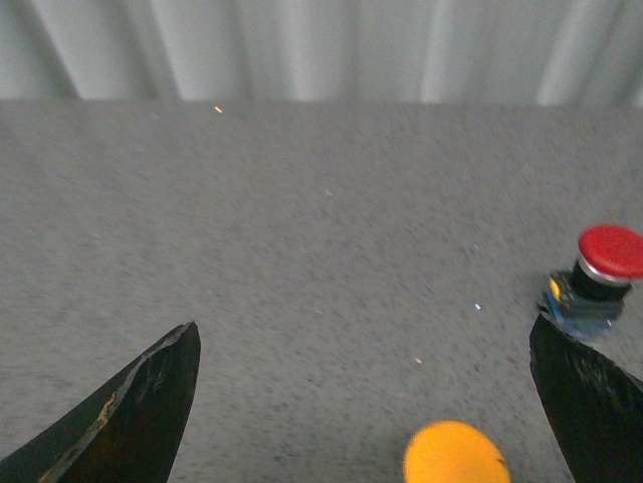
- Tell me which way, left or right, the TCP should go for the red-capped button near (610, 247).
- right
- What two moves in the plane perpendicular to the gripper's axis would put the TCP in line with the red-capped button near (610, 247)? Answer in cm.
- 14.9 cm to the right, then 4.2 cm down
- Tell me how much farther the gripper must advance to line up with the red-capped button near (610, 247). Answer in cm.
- ~11.1 cm
